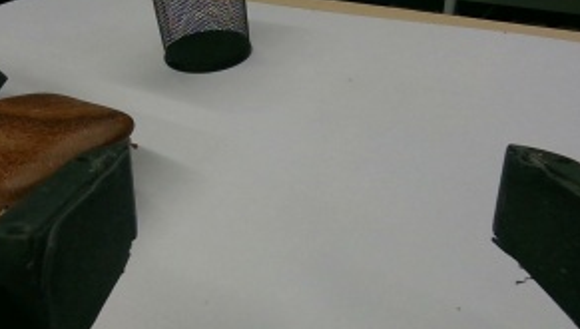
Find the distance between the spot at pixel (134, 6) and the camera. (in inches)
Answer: 20.5
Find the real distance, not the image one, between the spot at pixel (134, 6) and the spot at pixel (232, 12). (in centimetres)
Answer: 23.1
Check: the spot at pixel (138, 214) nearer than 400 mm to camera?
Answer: Yes.
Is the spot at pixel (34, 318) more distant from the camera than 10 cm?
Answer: No.
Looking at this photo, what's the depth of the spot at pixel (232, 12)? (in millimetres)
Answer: 354
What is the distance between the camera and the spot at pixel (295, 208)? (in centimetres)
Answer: 24.3
